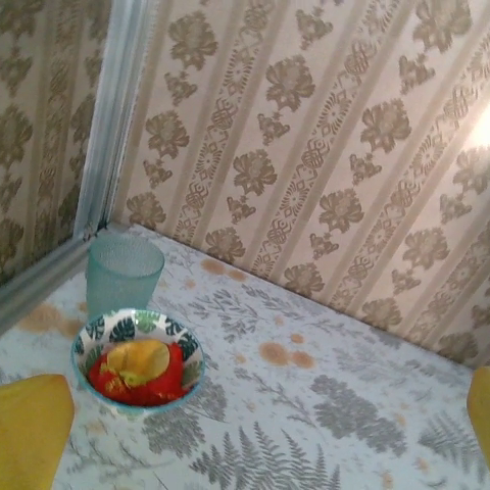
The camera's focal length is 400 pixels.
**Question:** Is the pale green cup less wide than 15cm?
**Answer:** yep

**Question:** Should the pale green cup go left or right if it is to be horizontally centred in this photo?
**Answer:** right

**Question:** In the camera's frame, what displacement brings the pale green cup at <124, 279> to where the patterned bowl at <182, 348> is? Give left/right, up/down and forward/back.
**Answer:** right by 5.4cm, down by 7.4cm, forward by 2.0cm

